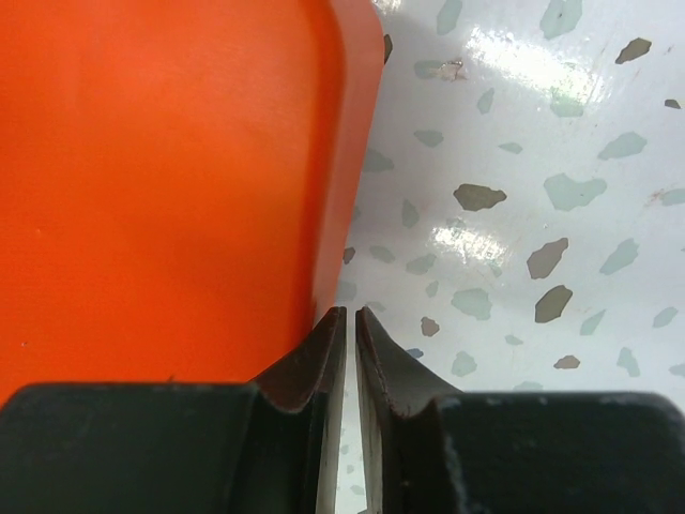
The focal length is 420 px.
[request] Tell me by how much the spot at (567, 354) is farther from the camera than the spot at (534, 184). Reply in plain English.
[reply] The spot at (567, 354) is farther by 3.3 cm.
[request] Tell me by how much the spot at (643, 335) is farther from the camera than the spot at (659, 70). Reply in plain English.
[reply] The spot at (643, 335) is farther by 4.6 cm.
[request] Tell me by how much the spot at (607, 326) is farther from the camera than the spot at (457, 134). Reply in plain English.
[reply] The spot at (607, 326) is farther by 2.8 cm.
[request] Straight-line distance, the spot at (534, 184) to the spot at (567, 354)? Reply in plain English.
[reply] I'd say 8.5 cm.
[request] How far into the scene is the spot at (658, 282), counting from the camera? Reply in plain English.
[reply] 17.1 cm.
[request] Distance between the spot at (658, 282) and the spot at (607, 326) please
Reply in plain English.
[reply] 2.7 cm or so.
